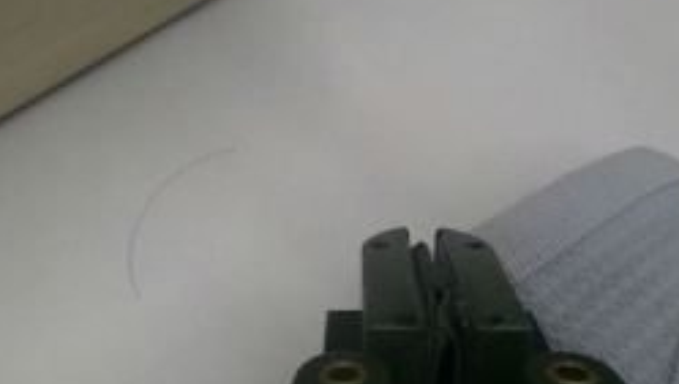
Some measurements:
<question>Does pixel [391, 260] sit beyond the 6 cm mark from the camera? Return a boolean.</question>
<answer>True</answer>
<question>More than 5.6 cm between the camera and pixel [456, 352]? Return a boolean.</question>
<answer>True</answer>
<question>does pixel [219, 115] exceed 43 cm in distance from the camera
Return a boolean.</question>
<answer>False</answer>
